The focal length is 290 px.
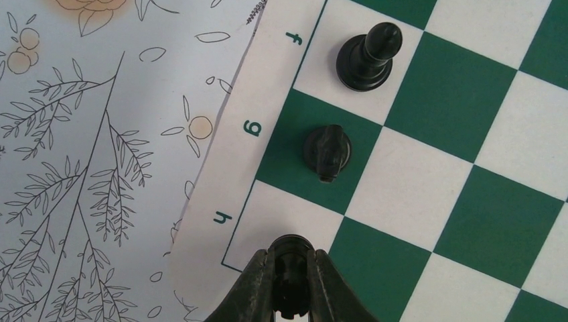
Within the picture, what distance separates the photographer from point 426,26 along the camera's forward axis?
10.5 cm

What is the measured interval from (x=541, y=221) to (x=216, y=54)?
13.8 cm

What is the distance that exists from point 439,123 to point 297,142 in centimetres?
5.3

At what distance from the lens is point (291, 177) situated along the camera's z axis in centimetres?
11.2

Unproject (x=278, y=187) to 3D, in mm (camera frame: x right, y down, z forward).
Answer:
(-3, 11, 112)

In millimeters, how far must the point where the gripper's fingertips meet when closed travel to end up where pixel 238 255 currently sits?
29

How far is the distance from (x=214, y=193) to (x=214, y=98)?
1.45 inches

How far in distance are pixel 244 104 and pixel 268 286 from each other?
0.07 meters

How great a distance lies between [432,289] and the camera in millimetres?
113

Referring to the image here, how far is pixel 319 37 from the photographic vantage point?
0.11 m

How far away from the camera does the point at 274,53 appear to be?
0.11m

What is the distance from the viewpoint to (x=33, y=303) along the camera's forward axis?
0.12 metres

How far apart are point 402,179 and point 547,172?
0.05 meters

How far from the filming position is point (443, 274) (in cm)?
11.2

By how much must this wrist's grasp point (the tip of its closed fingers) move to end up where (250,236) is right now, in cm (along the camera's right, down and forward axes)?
(-1.5, -0.4, 1.9)

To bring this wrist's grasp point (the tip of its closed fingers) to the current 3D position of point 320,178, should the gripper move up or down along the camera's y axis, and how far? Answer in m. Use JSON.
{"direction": "up", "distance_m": 0.029}

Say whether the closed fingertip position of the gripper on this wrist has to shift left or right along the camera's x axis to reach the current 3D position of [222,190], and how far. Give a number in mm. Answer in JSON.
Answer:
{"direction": "left", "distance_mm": 26}

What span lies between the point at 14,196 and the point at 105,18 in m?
0.08

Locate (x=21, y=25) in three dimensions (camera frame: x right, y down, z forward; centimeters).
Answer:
(-10.4, -5.3, 11.3)

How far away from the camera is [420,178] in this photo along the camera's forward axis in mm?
109

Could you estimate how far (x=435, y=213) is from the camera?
0.361 ft

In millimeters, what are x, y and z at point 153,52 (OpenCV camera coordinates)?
(-51, -42, 111)
